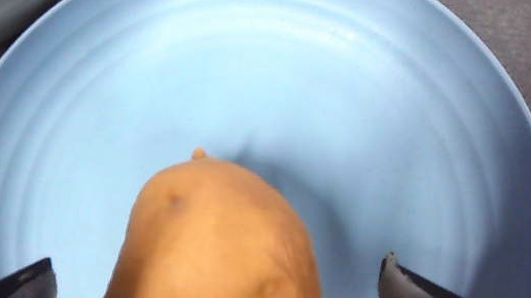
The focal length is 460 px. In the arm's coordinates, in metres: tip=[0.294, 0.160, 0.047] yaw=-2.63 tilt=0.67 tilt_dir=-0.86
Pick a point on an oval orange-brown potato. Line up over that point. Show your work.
Oval orange-brown potato: at (211, 276)
Where the gripper would land: (218, 270)
Gap right in the picture ≈ 0.001 m
Gap up in the picture ≈ -0.003 m
Picture right, in the arm's axes = (cos(yaw), sin(yaw)) = (cos(-2.63), sin(-2.63)) = (-0.872, -0.490)
Picture up, in the arm's axes = (-sin(yaw), cos(yaw)) = (0.490, -0.872)
Move = gap right · picture right + gap up · picture up = 0.001 · (-0.872, -0.490) + (-0.003) · (0.490, -0.872) = (-0.002, 0.002) m
Target = tip + move = (0.294, 0.160) + (-0.002, 0.002) = (0.292, 0.162) m
Length of the move = √((-0.002)² + 0.002²) = 0.003 m
Already lined up (within 0.02 m)? 0.003 < 0.02, so yes
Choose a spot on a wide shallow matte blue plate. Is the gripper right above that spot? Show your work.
Wide shallow matte blue plate: at (221, 60)
Where the gripper would land: (218, 270)
Gap right in the picture ≈ -0.004 m
Gap up in the picture ≈ 0.086 m
Picture right, in the arm's axes = (cos(yaw), sin(yaw)) = (cos(-2.63), sin(-2.63)) = (-0.872, -0.490)
Picture up, in the arm's axes = (-sin(yaw), cos(yaw)) = (0.490, -0.872)
Move = gap right · picture right + gap up · picture up = -0.004 · (-0.872, -0.490) + 0.086 · (0.490, -0.872) = (0.046, -0.073) m
Target = tip + move = (0.294, 0.160) + (0.046, -0.073) = (0.340, 0.087) m
Length of the move = √(0.046² + (-0.073)²) = 0.086 m
Lined up (within 0.02 m)? 0.086 ≥ 0.02, so no
